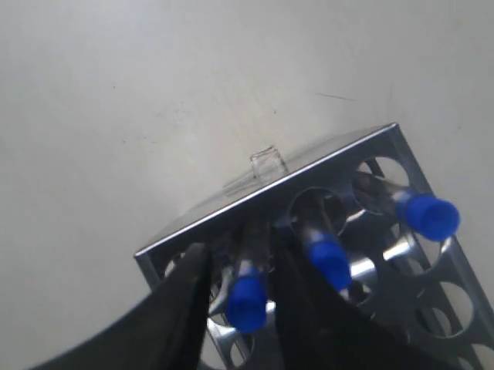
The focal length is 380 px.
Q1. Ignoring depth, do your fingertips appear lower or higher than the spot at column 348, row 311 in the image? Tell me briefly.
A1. The fingertips are higher in the image.

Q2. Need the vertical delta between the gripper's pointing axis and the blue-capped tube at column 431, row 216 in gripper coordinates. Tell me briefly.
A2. Approximately 2.3 centimetres up.

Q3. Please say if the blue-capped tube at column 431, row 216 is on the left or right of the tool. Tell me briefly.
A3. The blue-capped tube at column 431, row 216? right.

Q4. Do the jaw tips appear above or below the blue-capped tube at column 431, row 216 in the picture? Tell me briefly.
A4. In the picture, the jaw tips are below the blue-capped tube at column 431, row 216.

